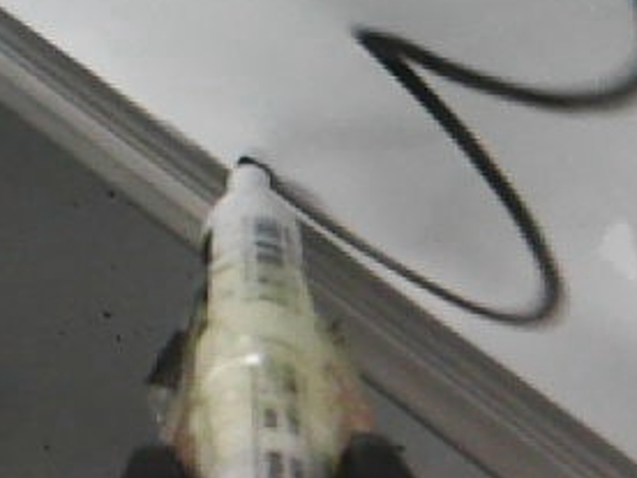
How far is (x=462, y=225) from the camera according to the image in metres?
0.166

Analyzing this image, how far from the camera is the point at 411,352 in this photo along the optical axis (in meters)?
0.187

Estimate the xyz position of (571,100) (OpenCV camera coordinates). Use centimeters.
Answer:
(3.2, -1.7, 14.3)

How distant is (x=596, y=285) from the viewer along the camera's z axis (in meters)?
0.158

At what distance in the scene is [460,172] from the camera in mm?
160

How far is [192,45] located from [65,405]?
35.71 inches

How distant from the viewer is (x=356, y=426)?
0.418ft

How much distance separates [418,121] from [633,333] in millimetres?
42

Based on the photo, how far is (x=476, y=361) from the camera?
7.16 inches

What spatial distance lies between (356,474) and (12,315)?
1004mm

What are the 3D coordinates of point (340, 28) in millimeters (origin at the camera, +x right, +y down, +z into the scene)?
(3, -29, 157)

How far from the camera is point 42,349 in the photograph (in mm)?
1053

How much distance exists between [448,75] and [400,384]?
60 millimetres

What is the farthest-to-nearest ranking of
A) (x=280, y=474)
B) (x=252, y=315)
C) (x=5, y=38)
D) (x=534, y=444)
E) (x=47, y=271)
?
(x=47, y=271), (x=5, y=38), (x=534, y=444), (x=252, y=315), (x=280, y=474)

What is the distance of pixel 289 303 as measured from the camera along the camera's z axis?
138 millimetres

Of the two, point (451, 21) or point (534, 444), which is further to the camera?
point (534, 444)

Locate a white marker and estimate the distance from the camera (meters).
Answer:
[273,382], 0.122 meters

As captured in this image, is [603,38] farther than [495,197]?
No
